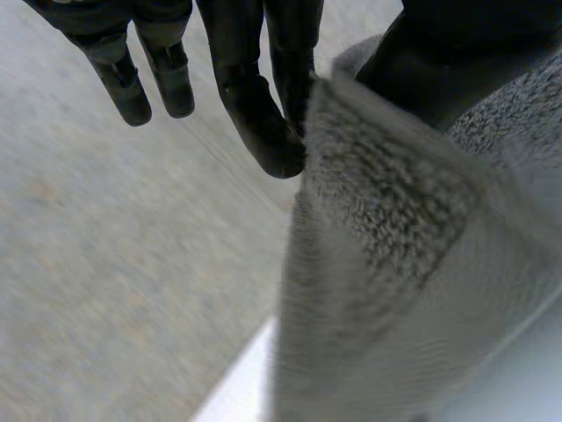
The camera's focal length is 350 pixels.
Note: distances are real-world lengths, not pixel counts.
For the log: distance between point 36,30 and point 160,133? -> 0.253 m.
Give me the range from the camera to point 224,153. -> 0.647 m.
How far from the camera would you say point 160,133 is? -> 0.609 m.
